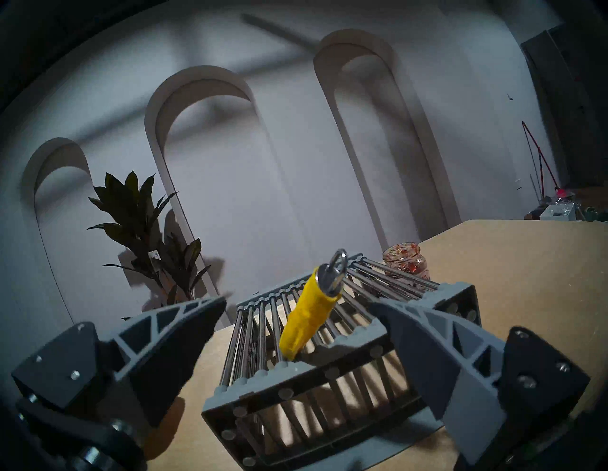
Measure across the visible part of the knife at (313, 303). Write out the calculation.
Actual size ~ 1.8 cm
Endpoints: (299, 295), (330, 314)
Apparent size = sqrt((330 - 299)**2 + (314 - 295)**2) = 36 px
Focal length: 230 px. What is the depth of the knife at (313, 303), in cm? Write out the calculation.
Depth = focal length * actual size / apparent size = 230 * 1.8 / 36 = 11.5 cm
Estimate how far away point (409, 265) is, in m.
0.28
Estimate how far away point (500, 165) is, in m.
1.86
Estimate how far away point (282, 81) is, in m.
1.56
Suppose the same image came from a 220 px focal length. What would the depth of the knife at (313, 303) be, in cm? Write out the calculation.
Depth = focal length * actual size / apparent size = 220 * 1.8 / 36 = 11.0 cm
